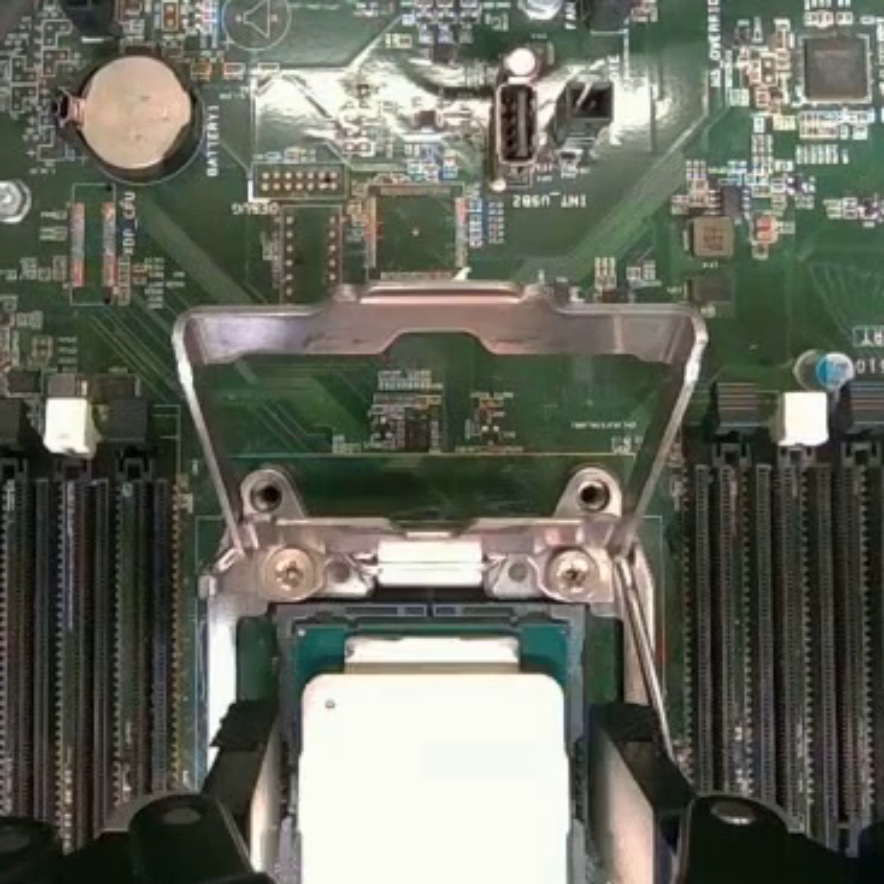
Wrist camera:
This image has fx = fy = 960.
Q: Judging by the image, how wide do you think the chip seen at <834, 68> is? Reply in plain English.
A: Side to side, the width of the chip seen at <834, 68> is about 1.1 centimetres.
